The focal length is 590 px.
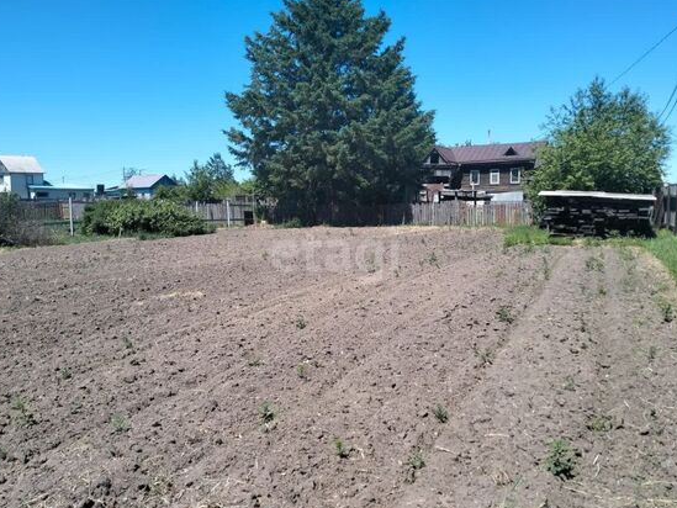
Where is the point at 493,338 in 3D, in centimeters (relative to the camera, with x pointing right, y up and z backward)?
(174, -95, -660)

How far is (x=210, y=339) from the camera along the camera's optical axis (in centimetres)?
702

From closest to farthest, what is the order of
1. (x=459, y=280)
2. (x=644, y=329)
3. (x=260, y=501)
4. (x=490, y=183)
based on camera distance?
(x=260, y=501) → (x=644, y=329) → (x=459, y=280) → (x=490, y=183)

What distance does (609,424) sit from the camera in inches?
171

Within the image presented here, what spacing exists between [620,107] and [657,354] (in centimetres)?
3644

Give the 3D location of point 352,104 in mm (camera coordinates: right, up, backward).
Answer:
(798, 8850, -34749)

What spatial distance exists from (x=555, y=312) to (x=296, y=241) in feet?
53.9

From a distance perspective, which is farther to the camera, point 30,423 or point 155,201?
point 155,201

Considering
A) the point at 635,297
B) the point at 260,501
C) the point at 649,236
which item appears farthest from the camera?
the point at 649,236

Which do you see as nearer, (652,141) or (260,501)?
(260,501)

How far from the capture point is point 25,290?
36.4 ft

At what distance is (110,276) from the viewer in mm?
12873

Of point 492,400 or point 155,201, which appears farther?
point 155,201

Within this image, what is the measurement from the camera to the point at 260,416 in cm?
462

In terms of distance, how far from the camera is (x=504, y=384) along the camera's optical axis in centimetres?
515

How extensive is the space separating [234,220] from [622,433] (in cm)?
3578

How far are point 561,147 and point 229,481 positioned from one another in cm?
2577

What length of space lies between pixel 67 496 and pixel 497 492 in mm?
2592

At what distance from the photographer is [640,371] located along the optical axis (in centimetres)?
547

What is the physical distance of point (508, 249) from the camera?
1720 centimetres

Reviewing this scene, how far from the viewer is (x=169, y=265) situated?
14853 mm

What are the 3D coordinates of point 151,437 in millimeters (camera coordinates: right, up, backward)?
(-1378, -1346, -4312)

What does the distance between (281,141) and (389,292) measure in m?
29.0
